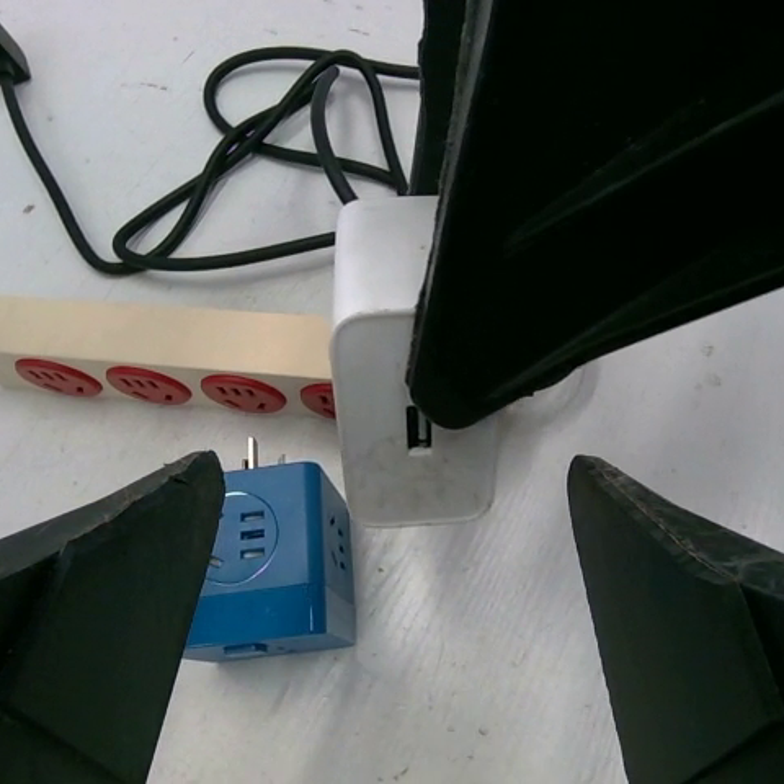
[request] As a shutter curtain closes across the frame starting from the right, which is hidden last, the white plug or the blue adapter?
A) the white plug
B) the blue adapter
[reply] B
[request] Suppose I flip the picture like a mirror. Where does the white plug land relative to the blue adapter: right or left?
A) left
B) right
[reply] A
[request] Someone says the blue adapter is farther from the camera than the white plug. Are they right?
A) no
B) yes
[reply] B
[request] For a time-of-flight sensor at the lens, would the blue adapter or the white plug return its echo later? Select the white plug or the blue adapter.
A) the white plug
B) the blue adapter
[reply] B
